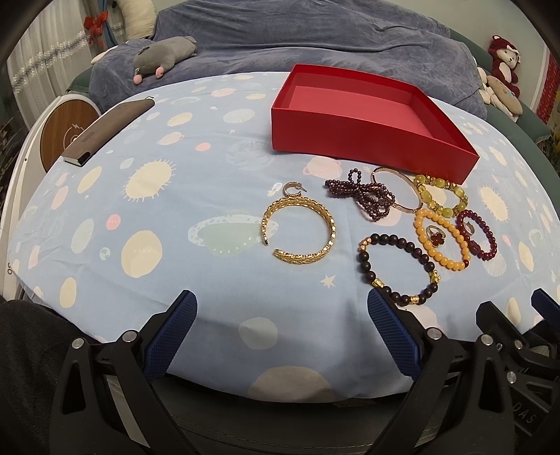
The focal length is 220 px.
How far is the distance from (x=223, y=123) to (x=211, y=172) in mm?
108

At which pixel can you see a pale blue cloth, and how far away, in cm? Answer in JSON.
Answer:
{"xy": [175, 217], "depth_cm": 17.7}

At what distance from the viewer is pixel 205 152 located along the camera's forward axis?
0.229 metres

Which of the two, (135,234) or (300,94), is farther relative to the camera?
(300,94)

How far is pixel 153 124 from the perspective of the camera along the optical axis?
0.291 meters

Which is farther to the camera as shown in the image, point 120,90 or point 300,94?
point 120,90

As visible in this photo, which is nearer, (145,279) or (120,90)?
(145,279)

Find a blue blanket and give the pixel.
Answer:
(315, 39)

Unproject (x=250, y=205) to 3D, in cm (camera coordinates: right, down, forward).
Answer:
(-2.6, -1.9, 18.3)

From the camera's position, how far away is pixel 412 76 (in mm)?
700

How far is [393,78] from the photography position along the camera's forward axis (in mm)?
708

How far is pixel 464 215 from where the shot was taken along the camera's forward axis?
170mm

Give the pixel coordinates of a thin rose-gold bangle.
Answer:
(399,191)

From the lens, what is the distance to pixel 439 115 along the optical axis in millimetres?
233

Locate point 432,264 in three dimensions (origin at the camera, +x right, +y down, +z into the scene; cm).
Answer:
(11.9, 2.9, 13.6)

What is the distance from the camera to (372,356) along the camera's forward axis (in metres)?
0.110

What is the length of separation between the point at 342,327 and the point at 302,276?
44 millimetres

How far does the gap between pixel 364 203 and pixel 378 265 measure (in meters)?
0.055

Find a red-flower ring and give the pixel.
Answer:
[436,236]

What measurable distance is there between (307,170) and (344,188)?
0.044 meters

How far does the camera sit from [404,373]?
61 mm
